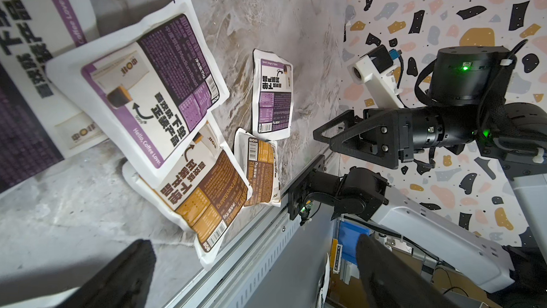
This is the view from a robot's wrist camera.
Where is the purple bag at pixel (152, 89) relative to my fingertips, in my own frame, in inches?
left 3.0 inches, up 1.6 inches, forward 3.5 inches
